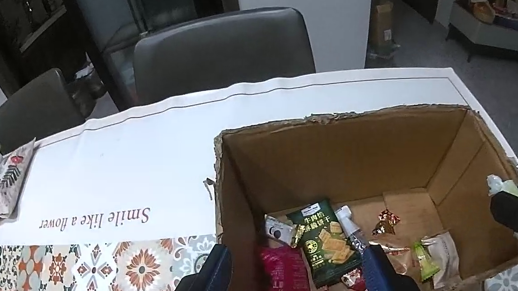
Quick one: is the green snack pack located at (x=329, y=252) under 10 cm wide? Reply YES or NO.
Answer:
YES
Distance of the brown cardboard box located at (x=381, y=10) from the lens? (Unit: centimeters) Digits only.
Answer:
110.2
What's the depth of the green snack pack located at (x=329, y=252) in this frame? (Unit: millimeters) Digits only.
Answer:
276
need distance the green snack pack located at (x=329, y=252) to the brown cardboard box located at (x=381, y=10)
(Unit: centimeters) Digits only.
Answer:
126.5
